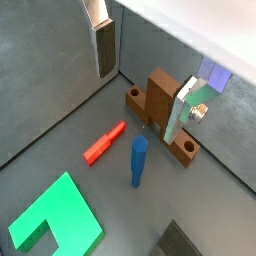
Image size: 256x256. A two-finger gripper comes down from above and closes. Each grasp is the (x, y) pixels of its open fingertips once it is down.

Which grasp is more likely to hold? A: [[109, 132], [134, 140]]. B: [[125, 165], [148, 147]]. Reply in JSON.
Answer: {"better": "B", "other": "finger_hits_object"}

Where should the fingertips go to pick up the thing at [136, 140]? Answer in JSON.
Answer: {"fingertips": [[124, 155], [152, 161]]}

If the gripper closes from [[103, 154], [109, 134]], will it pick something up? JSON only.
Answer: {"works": false, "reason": "too_narrow"}

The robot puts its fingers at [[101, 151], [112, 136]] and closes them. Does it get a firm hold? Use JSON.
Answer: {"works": false, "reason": "too_narrow"}

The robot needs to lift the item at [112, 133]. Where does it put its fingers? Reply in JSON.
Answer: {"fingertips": [[98, 137], [112, 154]]}

